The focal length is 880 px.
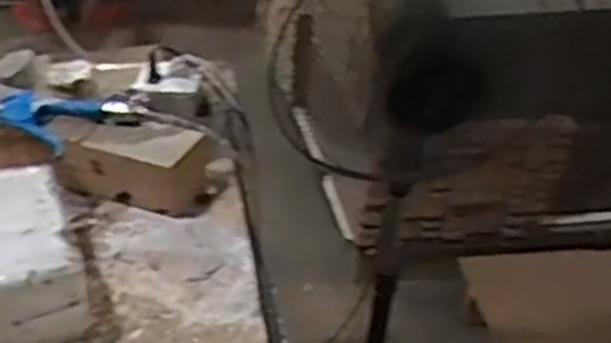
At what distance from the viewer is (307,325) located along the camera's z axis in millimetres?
2054

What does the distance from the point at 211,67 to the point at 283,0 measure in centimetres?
146.1

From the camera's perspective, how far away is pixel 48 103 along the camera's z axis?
3.374 feet

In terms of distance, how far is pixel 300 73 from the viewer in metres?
2.488

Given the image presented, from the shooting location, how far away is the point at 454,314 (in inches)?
73.88

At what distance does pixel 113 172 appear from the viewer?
100.2cm

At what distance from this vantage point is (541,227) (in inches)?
81.83

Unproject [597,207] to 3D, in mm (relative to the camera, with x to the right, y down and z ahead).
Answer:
(677, 85, 2111)

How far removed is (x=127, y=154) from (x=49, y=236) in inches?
7.38

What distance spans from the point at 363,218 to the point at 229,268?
1090 millimetres

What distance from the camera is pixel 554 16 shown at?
177.2cm

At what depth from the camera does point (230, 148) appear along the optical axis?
1.060 m

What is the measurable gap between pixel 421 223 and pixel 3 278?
133.6 centimetres

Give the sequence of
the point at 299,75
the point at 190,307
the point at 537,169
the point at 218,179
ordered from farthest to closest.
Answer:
the point at 299,75 → the point at 537,169 → the point at 218,179 → the point at 190,307

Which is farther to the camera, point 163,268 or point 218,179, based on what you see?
point 218,179

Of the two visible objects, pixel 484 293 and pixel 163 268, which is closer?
pixel 163 268

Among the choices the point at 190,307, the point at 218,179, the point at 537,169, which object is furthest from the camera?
the point at 537,169

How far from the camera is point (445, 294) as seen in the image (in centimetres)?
190.5

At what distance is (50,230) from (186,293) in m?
0.154

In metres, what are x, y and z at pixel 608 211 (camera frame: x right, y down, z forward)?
(0.708, 0.095, 2.127)

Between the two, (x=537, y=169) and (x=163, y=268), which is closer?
(x=163, y=268)

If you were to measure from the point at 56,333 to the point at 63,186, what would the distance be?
10.42 inches

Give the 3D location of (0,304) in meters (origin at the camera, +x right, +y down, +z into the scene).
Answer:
(-0.279, 0.122, 0.777)
